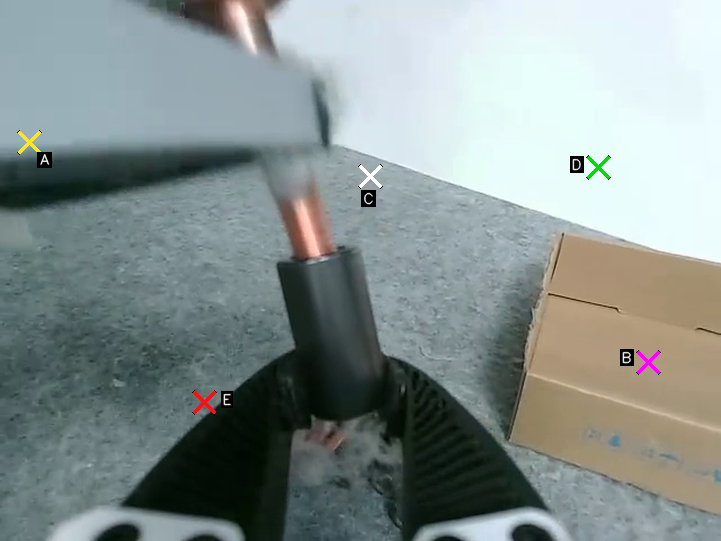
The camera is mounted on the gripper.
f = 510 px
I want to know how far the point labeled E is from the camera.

Around 277 mm.

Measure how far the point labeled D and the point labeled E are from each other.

Around 366 mm, point to point.

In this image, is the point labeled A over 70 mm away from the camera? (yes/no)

No.

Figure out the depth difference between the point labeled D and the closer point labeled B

126 mm behind.

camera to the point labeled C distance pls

Roughly 552 mm from the viewpoint.

